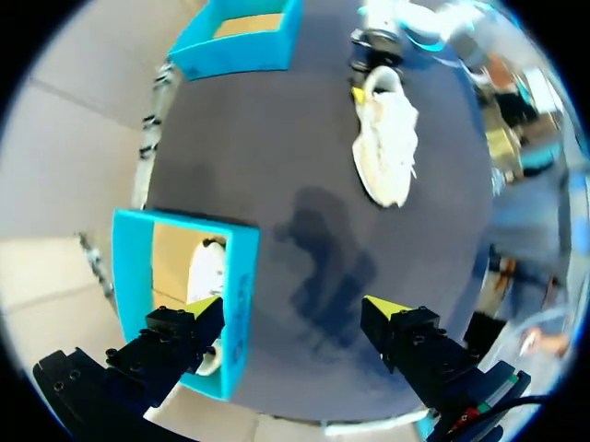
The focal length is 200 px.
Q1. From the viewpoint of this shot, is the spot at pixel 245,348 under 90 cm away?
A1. Yes

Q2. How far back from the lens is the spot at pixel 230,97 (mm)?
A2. Roughly 396 mm

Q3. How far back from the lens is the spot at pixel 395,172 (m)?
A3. Roughly 0.30 m

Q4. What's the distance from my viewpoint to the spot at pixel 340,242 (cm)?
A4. Roughly 38 cm

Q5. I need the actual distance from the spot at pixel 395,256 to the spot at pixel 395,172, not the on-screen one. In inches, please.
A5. Roughly 7 in

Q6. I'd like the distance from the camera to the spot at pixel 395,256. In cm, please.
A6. Roughly 37 cm

